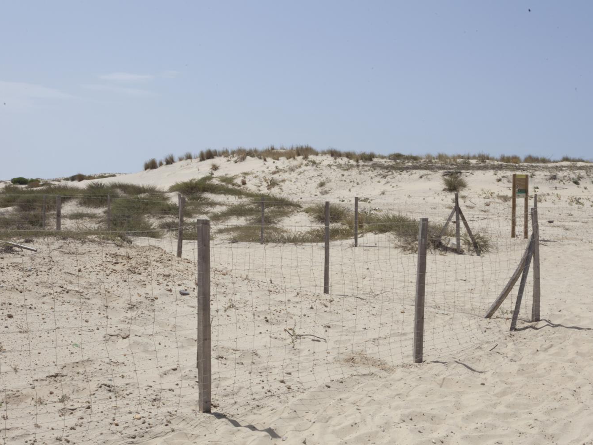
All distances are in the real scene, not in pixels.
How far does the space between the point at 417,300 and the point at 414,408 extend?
1597mm

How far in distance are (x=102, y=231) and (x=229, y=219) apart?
9613 mm

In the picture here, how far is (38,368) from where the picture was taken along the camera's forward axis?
582 centimetres

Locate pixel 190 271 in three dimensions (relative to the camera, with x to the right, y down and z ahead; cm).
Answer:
(-178, 81, 964)

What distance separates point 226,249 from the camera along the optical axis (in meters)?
14.7

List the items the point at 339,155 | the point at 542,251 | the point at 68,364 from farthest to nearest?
the point at 339,155 > the point at 542,251 > the point at 68,364

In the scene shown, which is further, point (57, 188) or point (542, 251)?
point (57, 188)

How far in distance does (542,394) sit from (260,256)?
9.10 metres

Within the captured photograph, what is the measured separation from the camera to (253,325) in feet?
25.3

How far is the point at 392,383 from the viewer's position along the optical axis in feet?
18.8

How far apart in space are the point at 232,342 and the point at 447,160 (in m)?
32.4

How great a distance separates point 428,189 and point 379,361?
77.3 ft

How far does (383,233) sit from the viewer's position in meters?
17.3

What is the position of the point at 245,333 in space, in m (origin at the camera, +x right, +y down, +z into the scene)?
(-0.66, 1.43, 7.41)

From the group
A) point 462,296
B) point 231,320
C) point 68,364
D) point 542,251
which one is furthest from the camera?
point 542,251

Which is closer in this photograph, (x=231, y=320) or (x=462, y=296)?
(x=231, y=320)

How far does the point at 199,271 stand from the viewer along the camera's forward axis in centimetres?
496

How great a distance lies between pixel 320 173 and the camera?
34297mm

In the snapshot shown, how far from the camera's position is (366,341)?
736cm

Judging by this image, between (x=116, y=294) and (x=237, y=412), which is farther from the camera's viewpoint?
(x=116, y=294)

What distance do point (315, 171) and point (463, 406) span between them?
97.5ft

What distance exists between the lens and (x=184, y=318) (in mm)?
7761

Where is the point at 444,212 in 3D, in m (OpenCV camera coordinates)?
(5.85, -0.38, 22.71)
